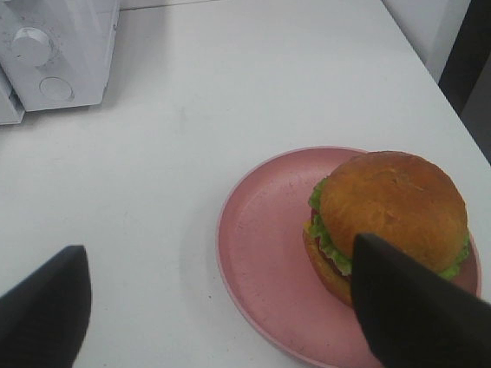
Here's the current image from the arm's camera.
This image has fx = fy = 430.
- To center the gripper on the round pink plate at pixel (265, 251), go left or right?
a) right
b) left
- a
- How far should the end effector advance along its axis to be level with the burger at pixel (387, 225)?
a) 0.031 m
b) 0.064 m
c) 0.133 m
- c
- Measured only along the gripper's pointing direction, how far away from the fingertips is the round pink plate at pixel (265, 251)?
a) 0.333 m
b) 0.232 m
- b
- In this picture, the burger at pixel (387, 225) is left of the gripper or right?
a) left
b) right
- b
